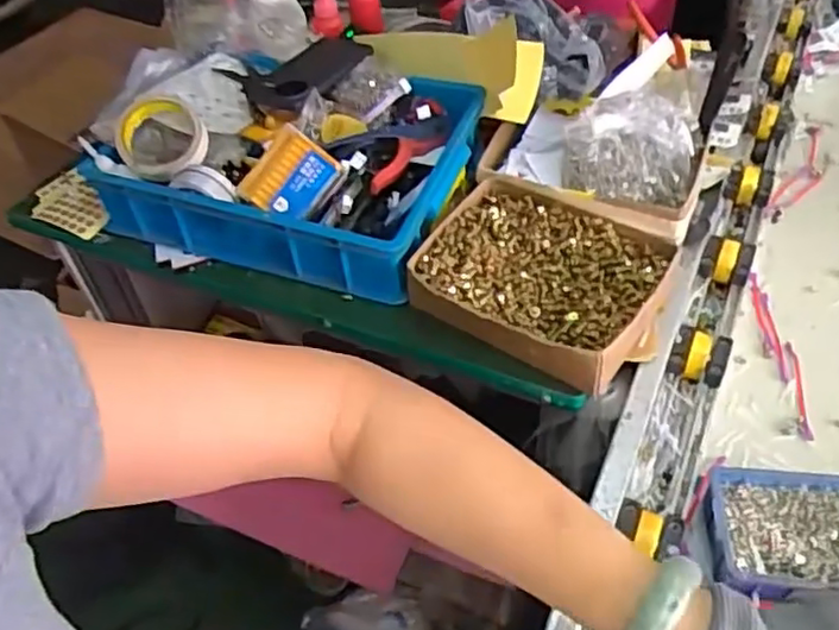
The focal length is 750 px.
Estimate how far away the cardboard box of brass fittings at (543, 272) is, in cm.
71.5
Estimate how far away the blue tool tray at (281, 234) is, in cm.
84.7
